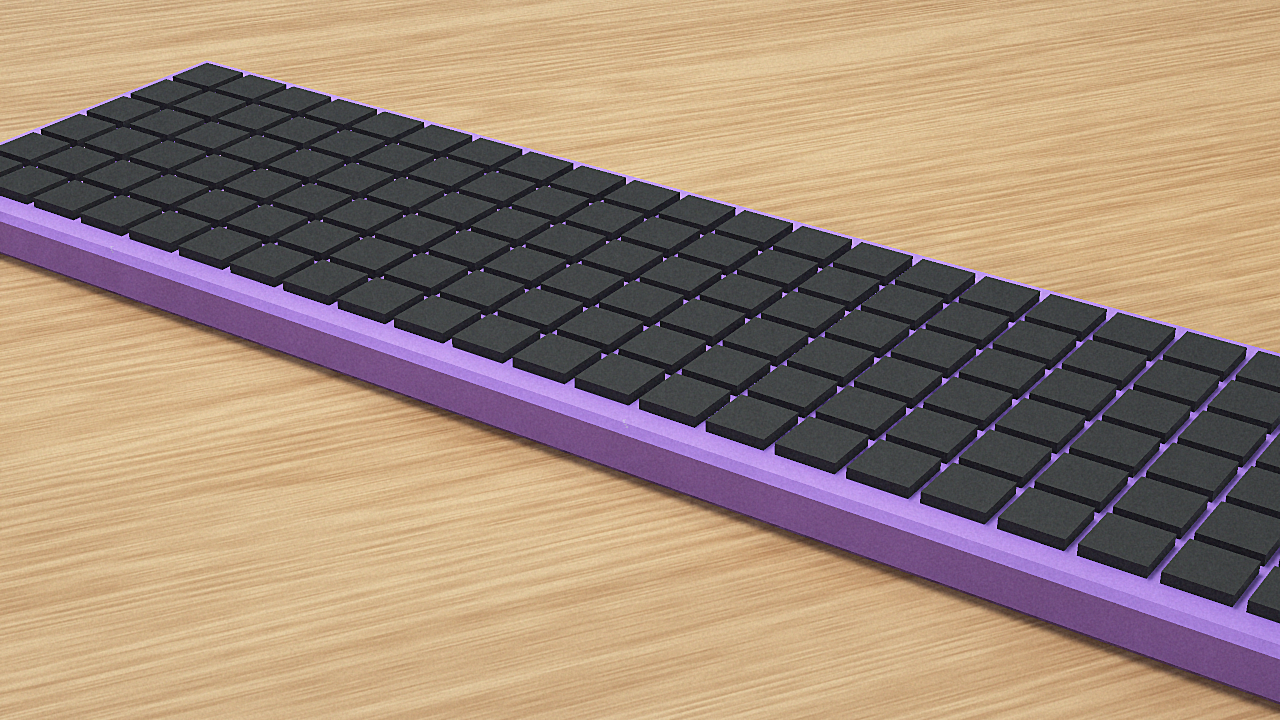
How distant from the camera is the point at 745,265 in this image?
60.3 cm

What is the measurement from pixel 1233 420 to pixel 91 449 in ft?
0.91

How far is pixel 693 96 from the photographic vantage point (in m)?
0.76

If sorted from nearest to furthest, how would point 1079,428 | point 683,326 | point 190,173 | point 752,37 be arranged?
point 1079,428 < point 683,326 < point 190,173 < point 752,37

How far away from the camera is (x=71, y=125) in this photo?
68.7 cm

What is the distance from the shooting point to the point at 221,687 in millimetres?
458

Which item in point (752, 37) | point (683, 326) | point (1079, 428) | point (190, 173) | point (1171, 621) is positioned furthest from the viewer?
point (752, 37)

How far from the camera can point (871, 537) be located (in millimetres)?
499

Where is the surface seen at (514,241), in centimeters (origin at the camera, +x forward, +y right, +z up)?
(61.7, -3.5, 3.3)

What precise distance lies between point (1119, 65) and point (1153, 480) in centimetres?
32.6

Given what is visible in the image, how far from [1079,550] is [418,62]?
0.38 metres

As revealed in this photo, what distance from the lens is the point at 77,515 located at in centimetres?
51.7

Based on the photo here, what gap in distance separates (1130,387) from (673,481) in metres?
0.12

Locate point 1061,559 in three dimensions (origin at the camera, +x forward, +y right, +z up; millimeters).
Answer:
(480, 91, -43)

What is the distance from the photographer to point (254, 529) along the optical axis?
51.3 cm

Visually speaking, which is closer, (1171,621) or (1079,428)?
(1171,621)

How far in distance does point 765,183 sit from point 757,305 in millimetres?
123

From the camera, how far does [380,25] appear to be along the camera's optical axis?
2.706 feet

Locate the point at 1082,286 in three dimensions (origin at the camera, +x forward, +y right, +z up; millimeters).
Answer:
(633, 126, 21)

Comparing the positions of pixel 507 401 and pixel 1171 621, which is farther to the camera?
pixel 507 401

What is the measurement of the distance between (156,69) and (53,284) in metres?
0.17

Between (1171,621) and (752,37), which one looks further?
(752,37)

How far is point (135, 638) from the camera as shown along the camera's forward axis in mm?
473
